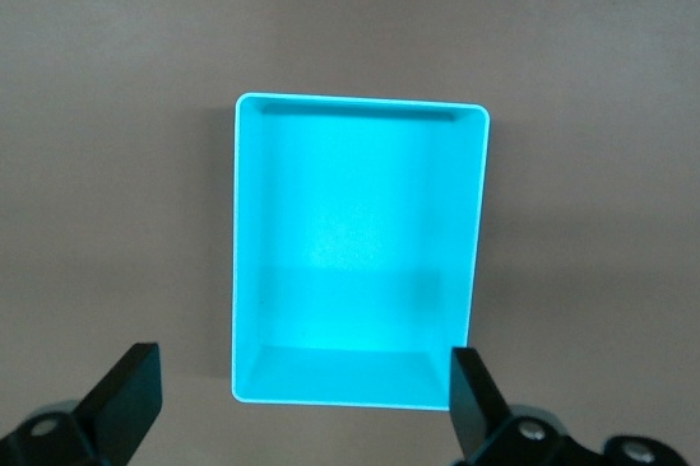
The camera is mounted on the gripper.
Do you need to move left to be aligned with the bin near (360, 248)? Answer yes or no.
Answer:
no
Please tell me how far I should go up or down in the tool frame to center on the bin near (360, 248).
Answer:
down by 6.4 cm
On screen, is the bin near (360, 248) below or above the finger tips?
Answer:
above
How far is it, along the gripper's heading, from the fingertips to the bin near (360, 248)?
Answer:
37.9 cm
